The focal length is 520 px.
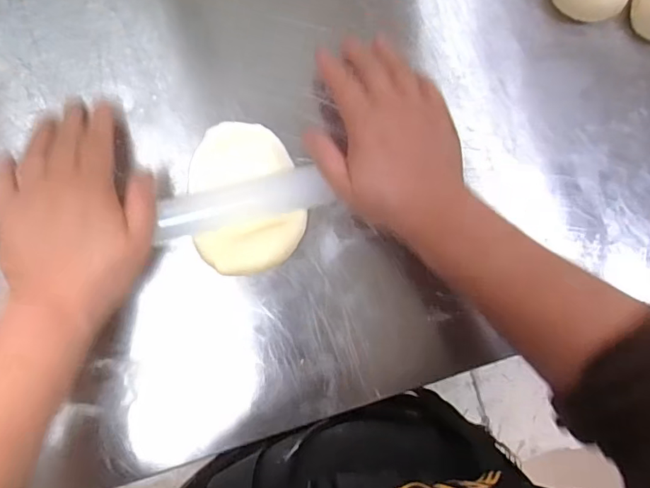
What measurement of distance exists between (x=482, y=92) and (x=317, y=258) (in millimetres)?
195

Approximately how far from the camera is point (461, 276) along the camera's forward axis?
0.330 metres

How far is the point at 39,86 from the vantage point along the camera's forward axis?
15.83 inches

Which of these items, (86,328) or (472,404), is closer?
(86,328)

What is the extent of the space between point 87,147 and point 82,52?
3.70 inches

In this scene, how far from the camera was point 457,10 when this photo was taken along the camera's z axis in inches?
16.90

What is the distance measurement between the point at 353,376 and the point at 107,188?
8.80 inches

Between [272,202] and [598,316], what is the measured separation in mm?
237

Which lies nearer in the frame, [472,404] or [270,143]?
[270,143]

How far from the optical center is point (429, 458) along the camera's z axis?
317 millimetres

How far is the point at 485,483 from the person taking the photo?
9.33 inches

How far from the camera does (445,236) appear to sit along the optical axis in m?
0.332

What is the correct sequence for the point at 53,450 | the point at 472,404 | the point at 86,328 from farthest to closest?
the point at 472,404 > the point at 53,450 > the point at 86,328

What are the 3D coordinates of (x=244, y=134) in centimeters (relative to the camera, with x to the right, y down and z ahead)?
(-6.2, -8.4, 39.9)

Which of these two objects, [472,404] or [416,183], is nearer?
[416,183]

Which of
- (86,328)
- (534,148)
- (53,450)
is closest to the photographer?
(86,328)

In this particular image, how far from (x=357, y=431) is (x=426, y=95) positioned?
0.245m

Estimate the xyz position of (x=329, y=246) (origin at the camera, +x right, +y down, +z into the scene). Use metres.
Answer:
(0.004, 0.002, 0.408)

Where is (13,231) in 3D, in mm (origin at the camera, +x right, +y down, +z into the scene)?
(-197, -8, 334)

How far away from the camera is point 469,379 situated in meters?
1.298

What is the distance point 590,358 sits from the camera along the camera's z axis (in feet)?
0.938

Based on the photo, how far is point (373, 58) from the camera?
389 millimetres

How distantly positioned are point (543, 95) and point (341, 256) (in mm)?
226
